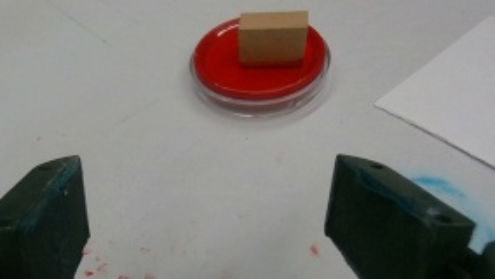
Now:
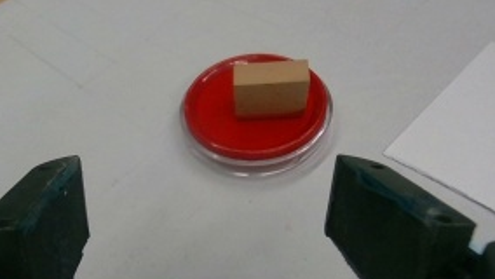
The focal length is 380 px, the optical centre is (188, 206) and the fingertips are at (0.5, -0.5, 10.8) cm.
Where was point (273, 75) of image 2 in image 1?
[275, 23]
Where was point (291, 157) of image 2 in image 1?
[290, 99]
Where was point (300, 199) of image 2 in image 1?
[295, 139]
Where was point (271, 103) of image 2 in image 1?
[272, 50]
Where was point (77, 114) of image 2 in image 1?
[98, 63]
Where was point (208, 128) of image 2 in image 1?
[215, 73]
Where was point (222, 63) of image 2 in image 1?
[232, 21]
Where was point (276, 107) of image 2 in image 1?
[277, 54]
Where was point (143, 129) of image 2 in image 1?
[156, 77]
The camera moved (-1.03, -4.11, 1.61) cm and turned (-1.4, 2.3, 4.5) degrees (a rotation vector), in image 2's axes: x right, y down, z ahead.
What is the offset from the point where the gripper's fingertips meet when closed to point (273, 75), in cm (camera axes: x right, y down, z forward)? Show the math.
In image 1: (275, 23)
Lens distortion: small
With the camera's turn undone = (275, 23) rotated by (1.4, -2.3, -4.5) degrees = (245, 7)
Disparity in y = 7 − 75 = -68 px
Pixels from centre = 7 − 206 = -199 px
Depth = (focal length × move down − pixels from centre × move ahead) ÷ disparity = (380 × (-4.11) − (-199) × 1.61) ÷ (-68) = (-1561.8 − (-320.39)) ÷ (-68) = -1241.41 ÷ (-68) = 18.3 cm
Right of the camera = (x − centre x) × depth ÷ focal length = (273 − 188) × 18.3 ÷ 380 = 4.1 cm
Down from the camera = (y − centre y) × depth ÷ focal length = (75 − 206) × 18.3 ÷ 380 = -6.3 cm
Offset = (right, down, depth) − fingertips = (4.1, -6.3, 18.3) − (0.5, -0.5, 10.8) = (3.6, -5.8, 7.5) cm
Between the fingers? no
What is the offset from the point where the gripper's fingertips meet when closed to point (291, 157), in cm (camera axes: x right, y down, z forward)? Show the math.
In image 1: (290, 99)
Lens distortion: small
With the camera's turn undone = (290, 99) rotated by (1.4, -2.3, -4.5) degrees = (266, 83)
Disparity in y = 83 − 157 = -74 px
Pixels from centre = 83 − 206 = -123 px
Depth = (focal length × move down − pixels from centre × move ahead) ÷ disparity = (380 × (-4.11) − (-123) × 1.61) ÷ (-74) = (-1561.8 − (-198.03)) ÷ (-74) = -1363.77 ÷ (-74) = 18.4 cm
Right of the camera = (x − centre x) × depth ÷ focal length = (291 − 188) × 18.4 ÷ 380 = 5.0 cm
Down from the camera = (y − centre y) × depth ÷ focal length = (157 − 206) × 18.4 ÷ 380 = -2.4 cm
Offset = (right, down, depth) − fingertips = (5.0, -2.4, 18.4) − (0.5, -0.5, 10.8) = (4.5, -1.9, 7.6) cm
Between the fingers? no
